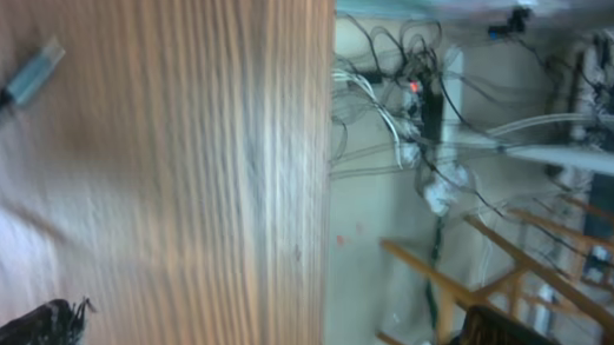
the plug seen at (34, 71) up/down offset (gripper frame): up by 5cm
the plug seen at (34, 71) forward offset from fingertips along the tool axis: 9cm
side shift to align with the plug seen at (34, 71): left by 10cm
